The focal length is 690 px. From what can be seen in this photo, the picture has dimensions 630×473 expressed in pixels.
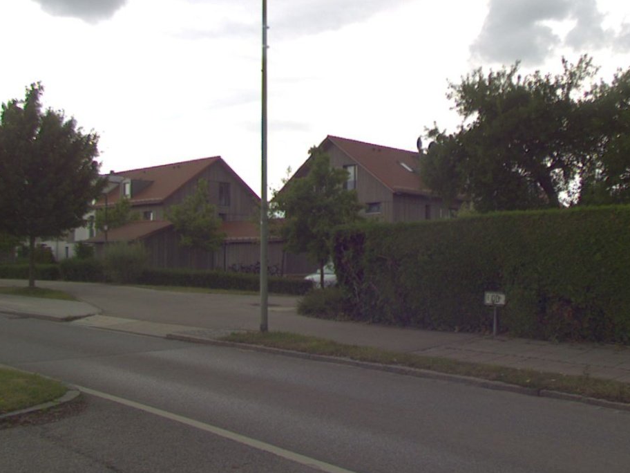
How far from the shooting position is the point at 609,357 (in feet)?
32.3

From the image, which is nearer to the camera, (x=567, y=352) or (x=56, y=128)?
(x=567, y=352)

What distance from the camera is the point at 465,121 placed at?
1788 centimetres

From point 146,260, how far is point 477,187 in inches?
696

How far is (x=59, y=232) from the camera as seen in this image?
2452 centimetres

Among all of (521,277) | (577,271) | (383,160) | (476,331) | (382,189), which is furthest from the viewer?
(383,160)

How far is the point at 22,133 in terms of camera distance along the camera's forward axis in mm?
24319

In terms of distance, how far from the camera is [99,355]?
10.8 meters

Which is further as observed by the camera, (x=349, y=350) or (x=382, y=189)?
(x=382, y=189)

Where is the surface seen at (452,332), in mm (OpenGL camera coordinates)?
(2443, -1660, -12198)

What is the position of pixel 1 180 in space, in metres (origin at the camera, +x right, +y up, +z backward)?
(-10.36, 1.80, -23.01)

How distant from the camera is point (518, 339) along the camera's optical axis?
1134 cm

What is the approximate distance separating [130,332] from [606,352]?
29.4 ft

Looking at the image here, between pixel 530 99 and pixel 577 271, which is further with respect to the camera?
pixel 530 99

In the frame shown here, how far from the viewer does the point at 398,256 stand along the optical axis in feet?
41.3

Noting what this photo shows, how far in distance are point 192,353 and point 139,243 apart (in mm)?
24457

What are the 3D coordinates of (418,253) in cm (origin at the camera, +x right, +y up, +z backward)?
(187, -30, -1236)

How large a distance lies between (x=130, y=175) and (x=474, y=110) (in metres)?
58.7

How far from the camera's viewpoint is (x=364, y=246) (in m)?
14.2

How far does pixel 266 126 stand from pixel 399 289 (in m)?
3.79

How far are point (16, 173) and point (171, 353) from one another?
14001mm

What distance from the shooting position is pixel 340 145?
165ft

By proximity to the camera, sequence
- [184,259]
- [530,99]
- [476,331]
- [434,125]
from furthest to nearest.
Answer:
1. [184,259]
2. [434,125]
3. [530,99]
4. [476,331]
